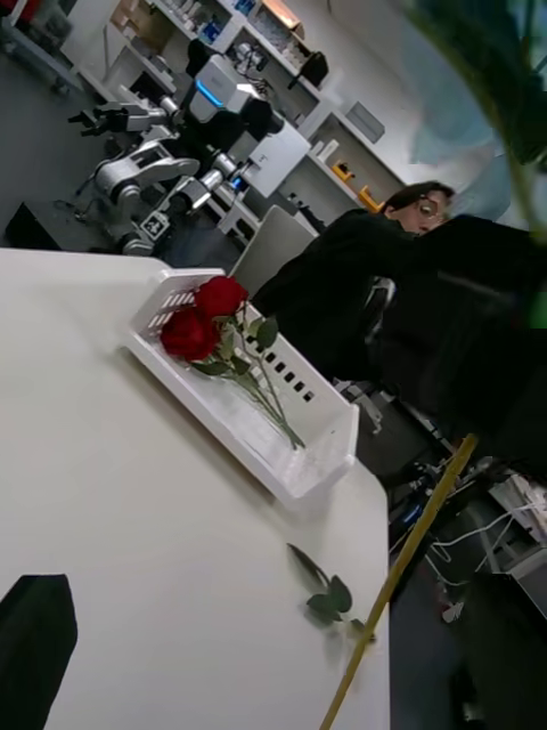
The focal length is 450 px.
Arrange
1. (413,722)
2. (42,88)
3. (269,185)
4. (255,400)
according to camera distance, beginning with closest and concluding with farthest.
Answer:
(255,400)
(413,722)
(269,185)
(42,88)

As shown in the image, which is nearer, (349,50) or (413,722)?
(413,722)

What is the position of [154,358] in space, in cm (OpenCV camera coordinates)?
(-15.3, -0.9, 58.9)

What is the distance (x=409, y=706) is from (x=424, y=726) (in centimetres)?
7.8

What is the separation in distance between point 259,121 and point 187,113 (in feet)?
1.09

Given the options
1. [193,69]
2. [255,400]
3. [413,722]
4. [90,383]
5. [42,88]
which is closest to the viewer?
[90,383]

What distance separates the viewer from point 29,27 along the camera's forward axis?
470.4 centimetres

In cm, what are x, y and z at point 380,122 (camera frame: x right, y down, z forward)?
(111.4, -248.4, 453.7)

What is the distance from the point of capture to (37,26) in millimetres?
4724

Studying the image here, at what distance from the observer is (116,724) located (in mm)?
290

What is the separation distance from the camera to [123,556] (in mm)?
386

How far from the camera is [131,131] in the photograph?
207.9 centimetres

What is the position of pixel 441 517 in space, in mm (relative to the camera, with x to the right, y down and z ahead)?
(415, 370, 1082)

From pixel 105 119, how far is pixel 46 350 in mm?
1790

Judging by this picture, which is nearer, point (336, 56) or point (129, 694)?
point (129, 694)

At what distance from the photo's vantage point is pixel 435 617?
2.38 metres

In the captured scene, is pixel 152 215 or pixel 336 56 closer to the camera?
pixel 152 215

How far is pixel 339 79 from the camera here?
4522 millimetres

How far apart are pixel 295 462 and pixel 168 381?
264mm

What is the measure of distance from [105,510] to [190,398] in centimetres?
20.9

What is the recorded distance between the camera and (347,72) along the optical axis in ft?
14.73

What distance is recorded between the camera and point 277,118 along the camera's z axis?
1.94 metres

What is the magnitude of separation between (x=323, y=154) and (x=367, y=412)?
2747mm
